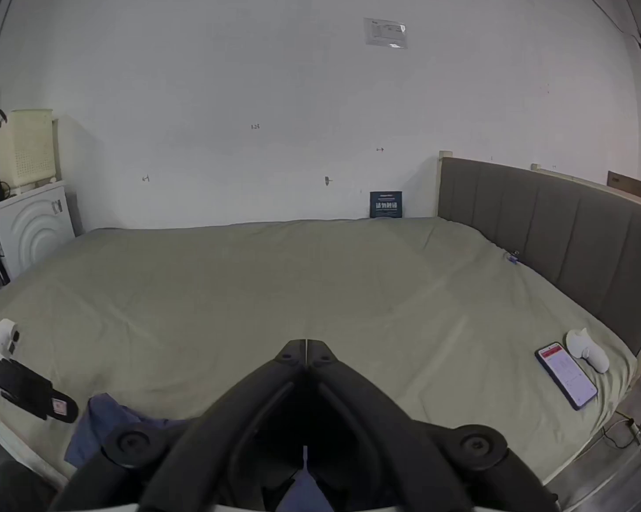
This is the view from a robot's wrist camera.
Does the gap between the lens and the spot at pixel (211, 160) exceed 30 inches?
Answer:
Yes
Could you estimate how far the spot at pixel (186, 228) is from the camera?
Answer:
Estimated at 110.5 centimeters.
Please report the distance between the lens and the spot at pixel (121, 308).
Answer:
It's about 48.3 centimeters away.
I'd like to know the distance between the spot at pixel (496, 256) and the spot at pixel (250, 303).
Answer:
roughly 72.5 centimeters
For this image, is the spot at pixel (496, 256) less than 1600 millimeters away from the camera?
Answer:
Yes
